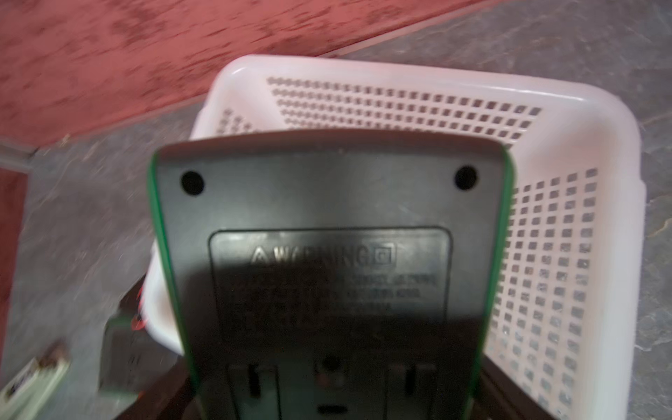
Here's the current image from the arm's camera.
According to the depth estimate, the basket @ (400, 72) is 20.1 cm from the camera.
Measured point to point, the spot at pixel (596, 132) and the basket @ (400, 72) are 14.7 cm apart.
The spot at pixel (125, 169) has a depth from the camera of 39.7 cm.
